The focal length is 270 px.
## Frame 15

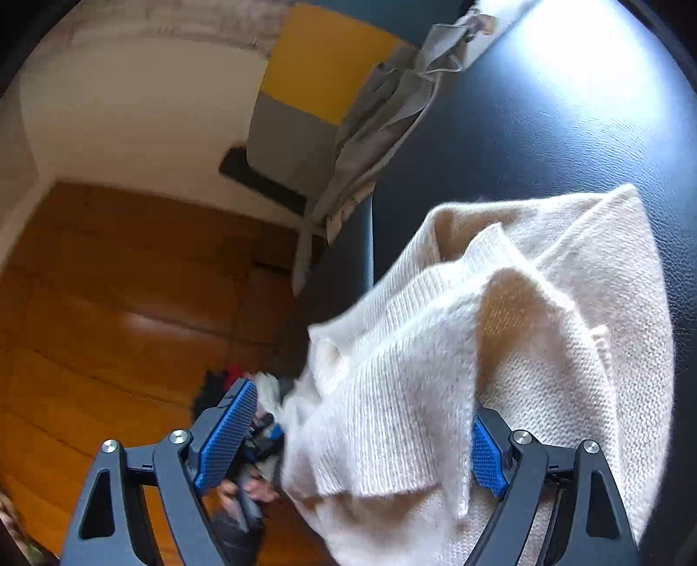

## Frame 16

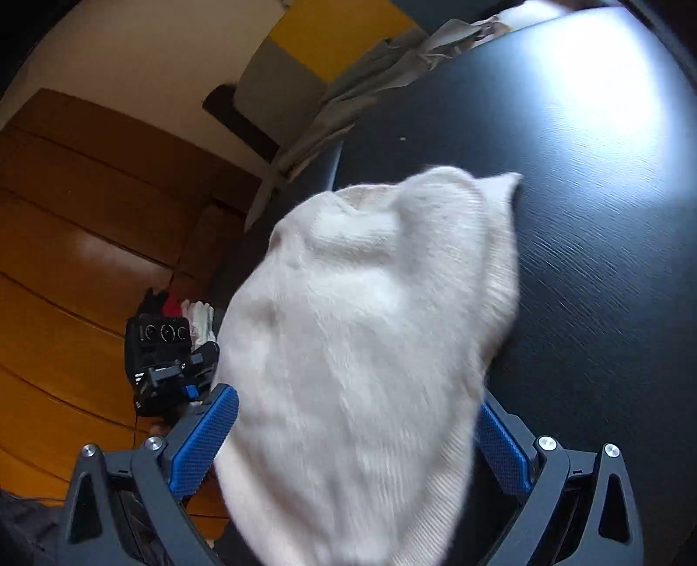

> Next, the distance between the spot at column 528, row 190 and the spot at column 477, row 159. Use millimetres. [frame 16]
57 millimeters
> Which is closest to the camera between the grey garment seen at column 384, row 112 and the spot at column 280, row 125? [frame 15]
The grey garment seen at column 384, row 112
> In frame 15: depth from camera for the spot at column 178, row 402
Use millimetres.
975 millimeters
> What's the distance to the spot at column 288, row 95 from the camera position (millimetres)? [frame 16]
842 millimeters
